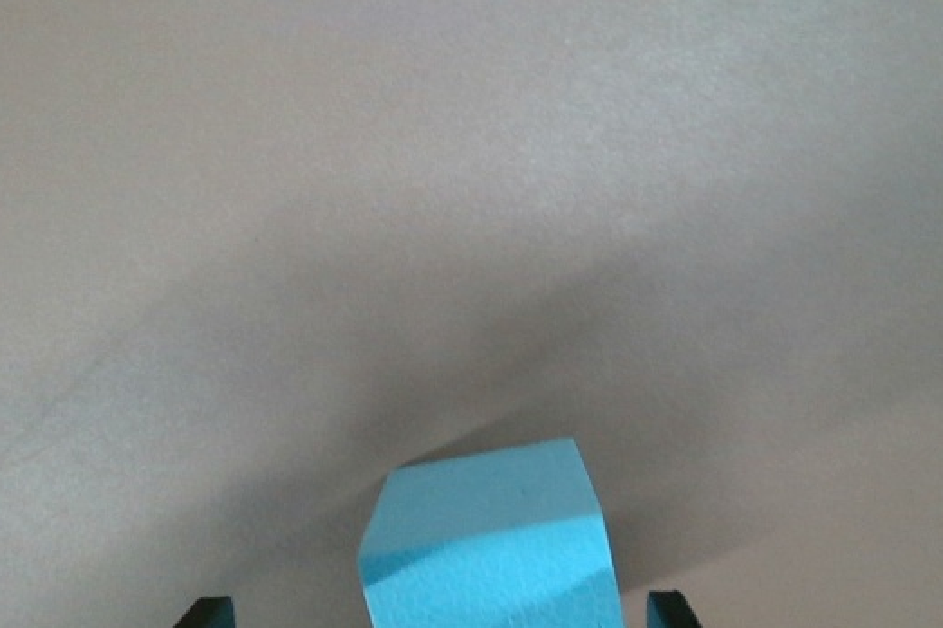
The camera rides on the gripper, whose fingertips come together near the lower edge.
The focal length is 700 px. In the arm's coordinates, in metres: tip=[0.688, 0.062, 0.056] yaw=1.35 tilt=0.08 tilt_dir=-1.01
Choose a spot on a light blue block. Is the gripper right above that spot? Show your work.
Light blue block: at (483, 560)
Going straight down, the gripper lands at: (444, 598)
Error right in the image ≈ 0.009 m
Error up in the image ≈ 0.009 m
Image right, in the arm's axes = (cos(yaw), sin(yaw)) = (cos(1.35), sin(1.35)) = (0.219, 0.976)
Image up, in the arm's axes = (-sin(yaw), cos(yaw)) = (-0.976, 0.219)
Move = error right · image right + error up · image up = 0.009 · (0.219, 0.976) + 0.009 · (-0.976, 0.219) = (-0.007, 0.011) m
Target = tip + move = (0.688, 0.062) + (-0.007, 0.011) = (0.681, 0.073) m
Length of the move = √((-0.007)² + 0.011²) = 0.013 m
Lined up (within 0.02 m)? 0.013 < 0.02, so yes
